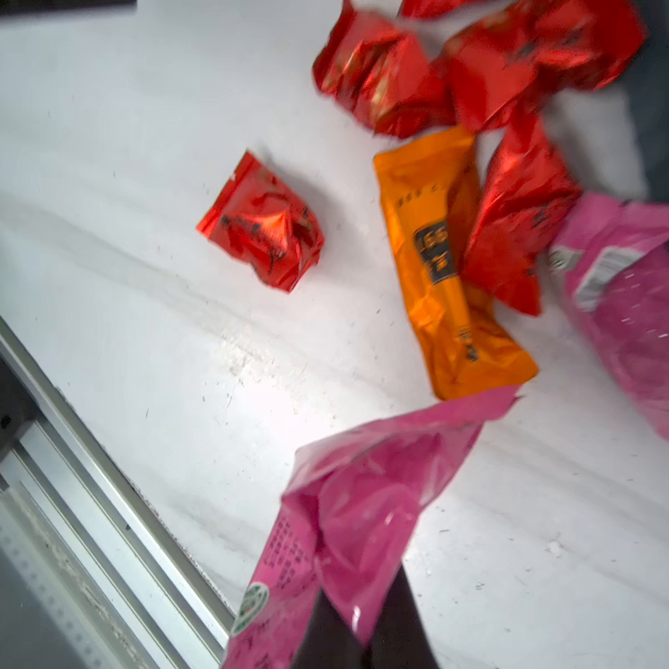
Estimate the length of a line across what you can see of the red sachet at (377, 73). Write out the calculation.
Actual span ≈ 7.2 cm
Edge pixels: (326, 43), (455, 119)
Span in the image = √((455 − 326)² + (119 − 43)²) = 150 px
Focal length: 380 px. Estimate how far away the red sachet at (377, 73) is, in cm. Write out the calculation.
Distance from the camera = focal length × actual span / span in the image = 380 × 7.2 / 150 = 18.2 cm
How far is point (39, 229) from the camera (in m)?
0.26
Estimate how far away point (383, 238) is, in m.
0.22
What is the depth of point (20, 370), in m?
0.26
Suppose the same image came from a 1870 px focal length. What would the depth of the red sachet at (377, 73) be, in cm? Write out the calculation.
Distance from the camera = focal length × actual span / span in the image = 1870 × 7.2 / 150 = 89.8 cm
